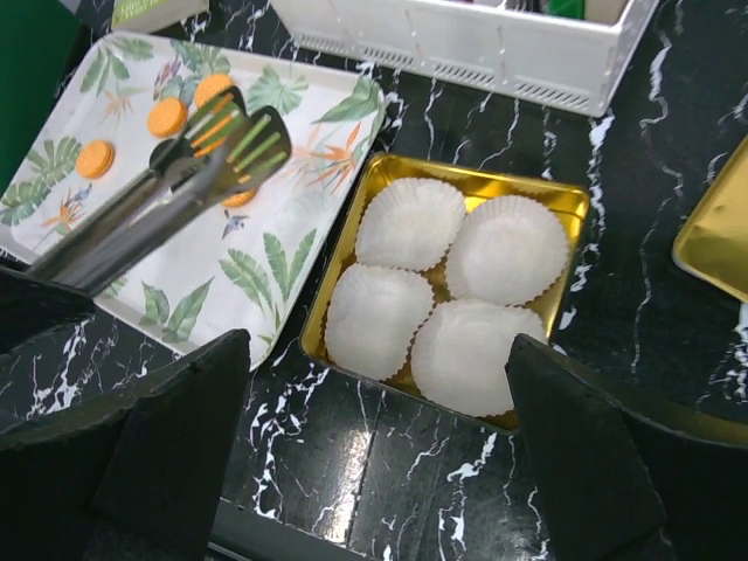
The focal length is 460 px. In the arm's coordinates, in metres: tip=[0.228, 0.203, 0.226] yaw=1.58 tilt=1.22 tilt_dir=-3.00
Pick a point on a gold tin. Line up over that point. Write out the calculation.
Gold tin: at (710, 248)
Where the gripper would land: (473, 395)
Error right in the picture ≈ 0.169 m
Error up in the picture ≈ 0.093 m
Picture right, in the arm's axes = (cos(yaw), sin(yaw)) = (cos(1.58), sin(1.58)) = (-0.009, 1.000)
Picture up, in the arm's axes = (-sin(yaw), cos(yaw)) = (-1.000, -0.009)
Move = error right × picture right + error up × picture up = 0.169 × (-0.009, 1.000) + 0.093 × (-1.000, -0.009) = (-0.095, 0.168) m
Goal = tip + move = (0.228, 0.203) + (-0.095, 0.168) = (0.133, 0.371) m
Length of the move = √((-0.095)² + 0.168²) = 0.193 m
Lined up before the move (within 0.02 m)? 0.193 ≥ 0.02, so no
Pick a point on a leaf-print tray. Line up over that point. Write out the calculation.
Leaf-print tray: at (235, 269)
Where the gripper would land: (473, 395)
Error right in the picture ≈ -0.214 m
Error up in the picture ≈ 0.124 m
Picture right, in the arm's axes = (cos(yaw), sin(yaw)) = (cos(1.58), sin(1.58)) = (-0.009, 1.000)
Picture up, in the arm's axes = (-sin(yaw), cos(yaw)) = (-1.000, -0.009)
Move = error right × picture right + error up × picture up = -0.214 × (-0.009, 1.000) + 0.124 × (-1.000, -0.009) = (-0.122, -0.215) m
Goal = tip + move = (0.228, 0.203) + (-0.122, -0.215) = (0.106, -0.012) m
Length of the move = √((-0.122)² + (-0.215)²) = 0.247 m
Lined up before the move (within 0.02 m)? 0.247 ≥ 0.02, so no
